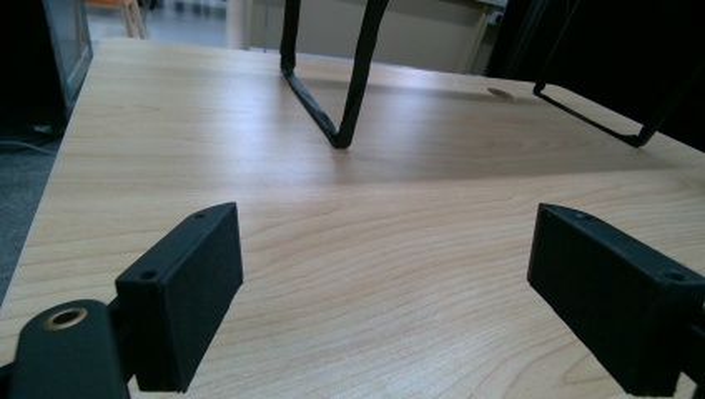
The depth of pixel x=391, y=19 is 68 inches.
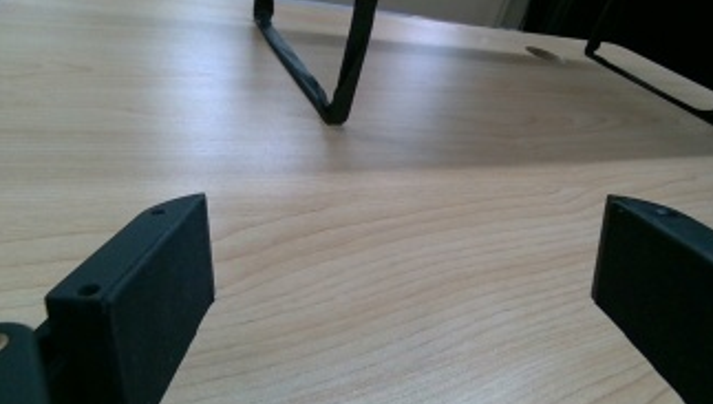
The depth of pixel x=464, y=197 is 12 inches.
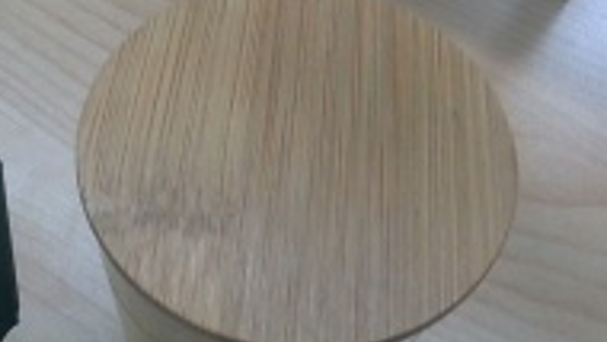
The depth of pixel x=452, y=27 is 9 inches.
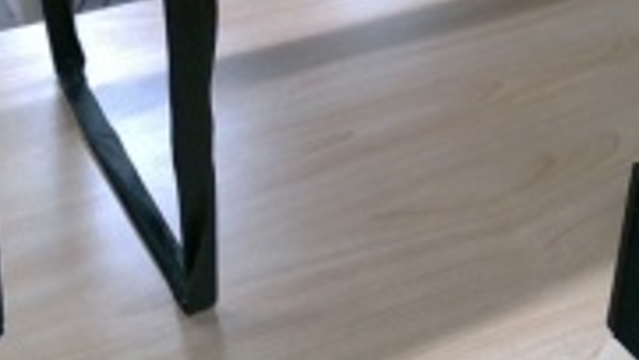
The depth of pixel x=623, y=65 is 19 inches.
